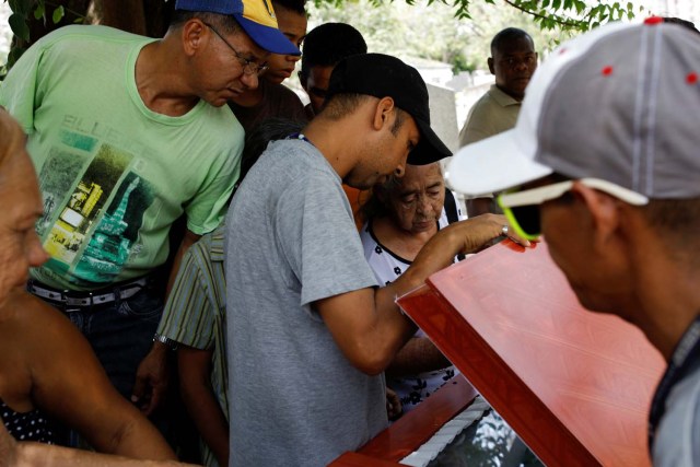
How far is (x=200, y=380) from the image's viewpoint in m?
2.57

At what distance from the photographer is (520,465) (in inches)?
66.2

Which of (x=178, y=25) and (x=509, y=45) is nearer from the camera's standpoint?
(x=178, y=25)

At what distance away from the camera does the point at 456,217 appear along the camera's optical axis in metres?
3.11

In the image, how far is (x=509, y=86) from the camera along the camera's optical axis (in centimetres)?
544

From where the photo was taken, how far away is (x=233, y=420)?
2043 millimetres

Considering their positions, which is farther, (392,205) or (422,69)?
(422,69)

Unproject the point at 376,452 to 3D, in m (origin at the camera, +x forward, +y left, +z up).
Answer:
(1.78, -0.06, -0.48)

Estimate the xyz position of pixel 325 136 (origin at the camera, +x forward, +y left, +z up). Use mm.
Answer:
(2023, 61, 243)

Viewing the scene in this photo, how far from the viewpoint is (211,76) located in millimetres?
2564

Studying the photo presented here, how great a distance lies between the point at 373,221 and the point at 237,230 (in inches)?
39.9

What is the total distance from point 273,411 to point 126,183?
999mm

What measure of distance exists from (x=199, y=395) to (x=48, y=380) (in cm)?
79

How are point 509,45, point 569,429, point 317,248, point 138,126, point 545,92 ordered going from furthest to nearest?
1. point 509,45
2. point 138,126
3. point 317,248
4. point 569,429
5. point 545,92

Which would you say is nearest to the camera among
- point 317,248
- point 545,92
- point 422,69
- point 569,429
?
point 545,92

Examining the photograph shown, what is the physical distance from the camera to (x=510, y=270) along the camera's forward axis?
5.92 ft

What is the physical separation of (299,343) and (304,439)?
0.74ft

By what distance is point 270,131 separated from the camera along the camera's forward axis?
260cm

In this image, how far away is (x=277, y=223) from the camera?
182 centimetres

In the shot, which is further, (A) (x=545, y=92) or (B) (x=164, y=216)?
(B) (x=164, y=216)

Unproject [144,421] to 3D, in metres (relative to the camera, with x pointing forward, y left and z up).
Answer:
(1.92, 0.49, -0.45)

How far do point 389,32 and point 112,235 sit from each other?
96.0ft

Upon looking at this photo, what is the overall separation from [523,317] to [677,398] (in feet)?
2.52
